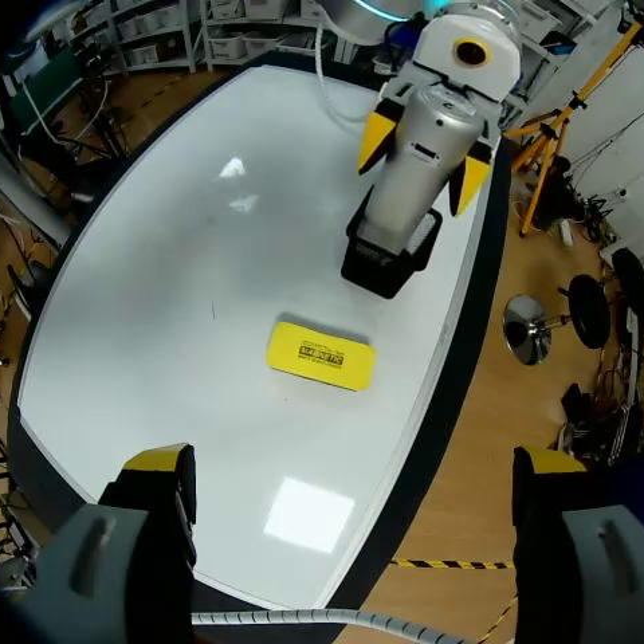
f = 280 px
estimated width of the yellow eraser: 0.05 m
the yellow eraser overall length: 0.11 m
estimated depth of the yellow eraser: 0.28 m
